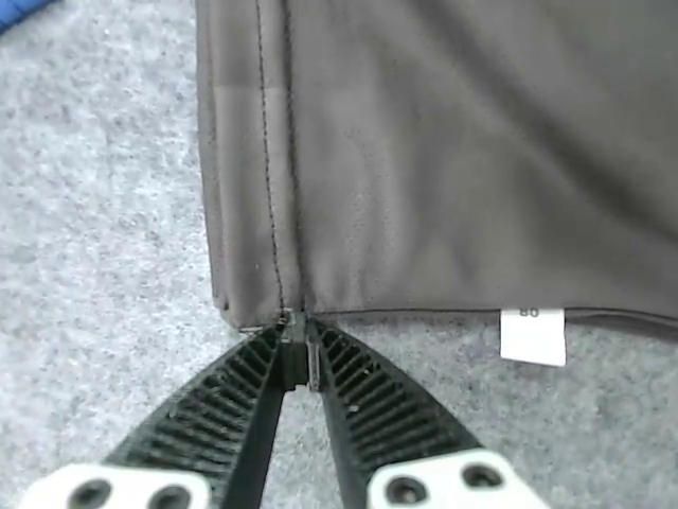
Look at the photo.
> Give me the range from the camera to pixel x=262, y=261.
Around 0.124 m.
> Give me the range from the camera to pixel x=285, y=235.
Around 0.123 m.
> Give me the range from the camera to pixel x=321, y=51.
Around 0.123 m.
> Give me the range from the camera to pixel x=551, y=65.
Around 0.119 m.
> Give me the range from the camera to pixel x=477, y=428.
Around 0.137 m.
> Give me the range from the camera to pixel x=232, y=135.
Around 0.120 m.
